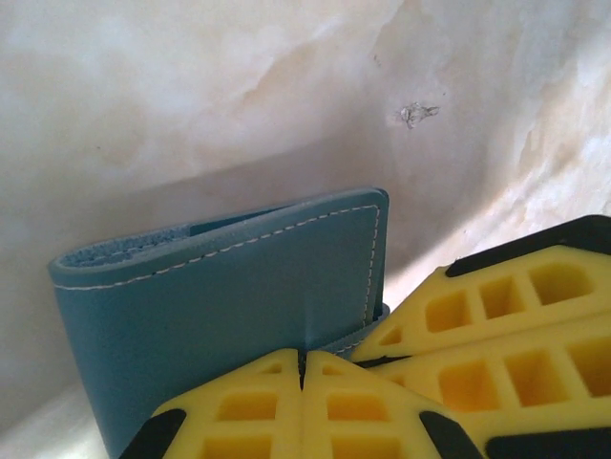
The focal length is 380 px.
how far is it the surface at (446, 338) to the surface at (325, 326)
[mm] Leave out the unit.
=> 28
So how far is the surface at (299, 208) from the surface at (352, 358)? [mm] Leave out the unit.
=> 42
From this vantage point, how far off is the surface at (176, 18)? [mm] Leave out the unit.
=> 67
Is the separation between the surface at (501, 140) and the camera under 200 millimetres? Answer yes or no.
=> yes
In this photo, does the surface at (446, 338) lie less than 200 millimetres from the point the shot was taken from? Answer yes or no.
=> yes
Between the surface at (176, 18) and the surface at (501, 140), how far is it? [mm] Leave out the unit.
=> 125
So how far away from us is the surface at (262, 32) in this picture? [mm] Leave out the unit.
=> 76
